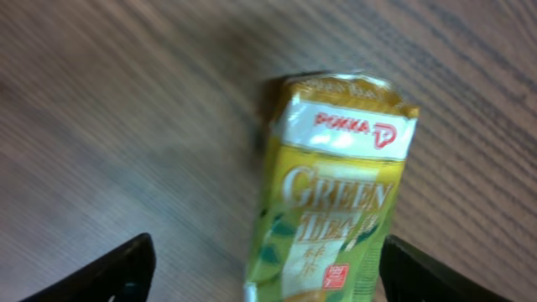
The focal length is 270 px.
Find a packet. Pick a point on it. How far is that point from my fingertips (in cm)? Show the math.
Where the fingertips would meet: pixel (265, 249), depth ≈ 9.5 cm
Packet: pixel (344, 121), depth ≈ 10.0 cm
Forward = object depth - fingertip depth = 10.0 - 9.5 = 0.5 cm
Right of the fingertips ≈ 2.9 cm
Down from the fingertips ≈ -4.5 cm
Straight-line distance = √(forward² + right² + down²) = √(0.5² + 2.9² + (-4.5)²) = 5.4 cm
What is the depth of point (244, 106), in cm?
13.9
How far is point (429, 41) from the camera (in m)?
0.14
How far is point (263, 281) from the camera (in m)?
0.12
